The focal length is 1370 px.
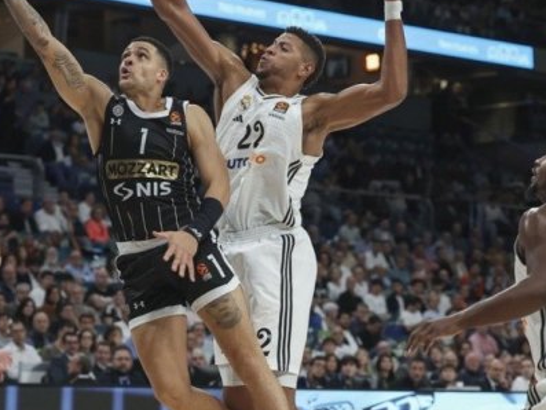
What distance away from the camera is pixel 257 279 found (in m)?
6.34

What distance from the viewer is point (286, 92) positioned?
671cm

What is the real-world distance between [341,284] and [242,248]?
1240 centimetres

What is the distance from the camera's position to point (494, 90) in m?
29.2

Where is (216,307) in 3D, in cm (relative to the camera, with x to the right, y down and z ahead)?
(-24, 43, 578)

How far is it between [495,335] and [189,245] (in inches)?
517

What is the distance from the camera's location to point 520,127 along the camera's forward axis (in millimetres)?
28434

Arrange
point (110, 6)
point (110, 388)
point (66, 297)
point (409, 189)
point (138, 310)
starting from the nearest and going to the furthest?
point (138, 310) < point (110, 388) < point (66, 297) < point (110, 6) < point (409, 189)

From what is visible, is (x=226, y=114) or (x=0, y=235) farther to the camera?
(x=0, y=235)

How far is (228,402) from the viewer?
250 inches

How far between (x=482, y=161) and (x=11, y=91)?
11.0 meters

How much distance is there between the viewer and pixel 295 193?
258 inches

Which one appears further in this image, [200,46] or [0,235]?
[0,235]

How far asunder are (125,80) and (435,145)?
851 inches

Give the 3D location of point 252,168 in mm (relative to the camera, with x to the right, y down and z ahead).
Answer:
(-98, -173, 6477)

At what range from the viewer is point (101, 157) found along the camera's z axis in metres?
6.09

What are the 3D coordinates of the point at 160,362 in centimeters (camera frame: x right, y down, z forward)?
(-49, 69, 596)

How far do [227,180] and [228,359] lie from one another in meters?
0.80

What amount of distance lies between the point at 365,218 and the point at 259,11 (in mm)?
3834

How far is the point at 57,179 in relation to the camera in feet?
64.0

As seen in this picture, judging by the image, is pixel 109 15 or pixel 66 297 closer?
pixel 66 297

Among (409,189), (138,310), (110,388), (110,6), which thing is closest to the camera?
(138,310)

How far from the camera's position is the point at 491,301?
4.68 meters
